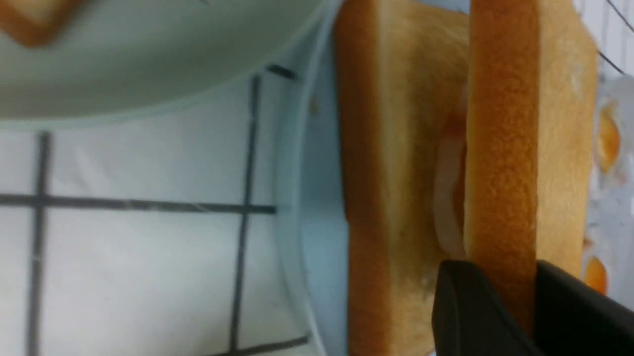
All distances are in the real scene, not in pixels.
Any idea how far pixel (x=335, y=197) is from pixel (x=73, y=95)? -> 8.4 cm
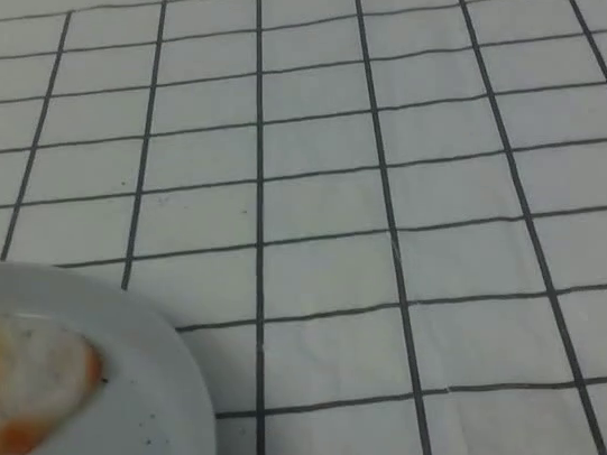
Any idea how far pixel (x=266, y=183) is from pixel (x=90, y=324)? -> 9.9 cm
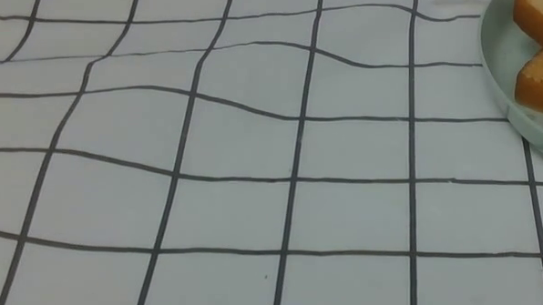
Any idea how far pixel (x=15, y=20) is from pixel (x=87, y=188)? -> 13.9 cm
